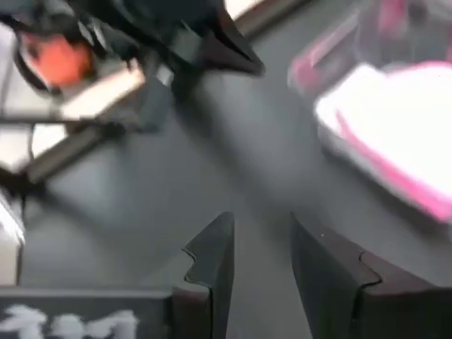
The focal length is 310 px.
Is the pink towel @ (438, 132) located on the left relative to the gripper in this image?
no
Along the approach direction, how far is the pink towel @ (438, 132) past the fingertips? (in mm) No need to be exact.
183
